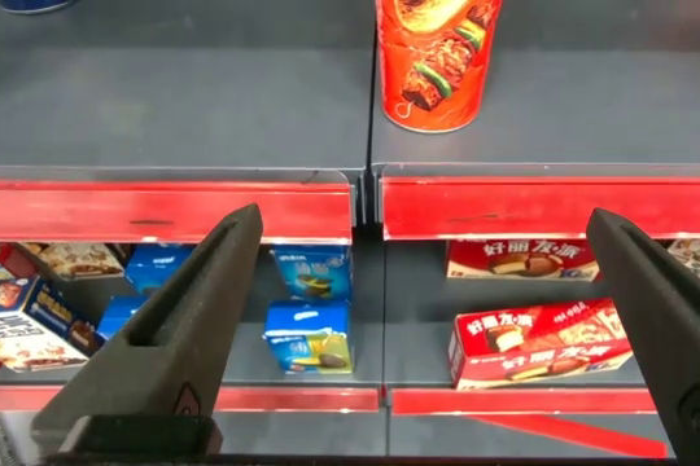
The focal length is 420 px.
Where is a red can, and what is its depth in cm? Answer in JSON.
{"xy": [436, 65], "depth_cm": 22.7}
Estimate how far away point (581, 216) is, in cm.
25.1
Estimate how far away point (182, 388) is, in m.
0.076
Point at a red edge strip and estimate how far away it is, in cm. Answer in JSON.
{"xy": [166, 211], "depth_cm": 25.2}
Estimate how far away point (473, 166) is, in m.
0.246
